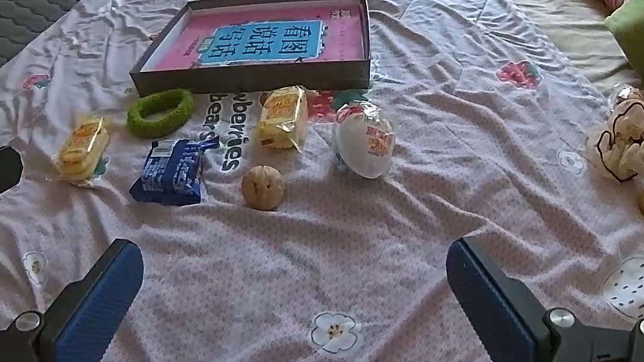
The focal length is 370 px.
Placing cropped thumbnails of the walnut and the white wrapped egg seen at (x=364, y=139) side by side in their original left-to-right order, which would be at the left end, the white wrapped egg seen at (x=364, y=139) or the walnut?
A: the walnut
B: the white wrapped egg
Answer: A
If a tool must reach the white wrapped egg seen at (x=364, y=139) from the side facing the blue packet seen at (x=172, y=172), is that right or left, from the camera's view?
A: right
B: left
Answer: B
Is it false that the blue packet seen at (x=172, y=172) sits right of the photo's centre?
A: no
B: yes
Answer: B
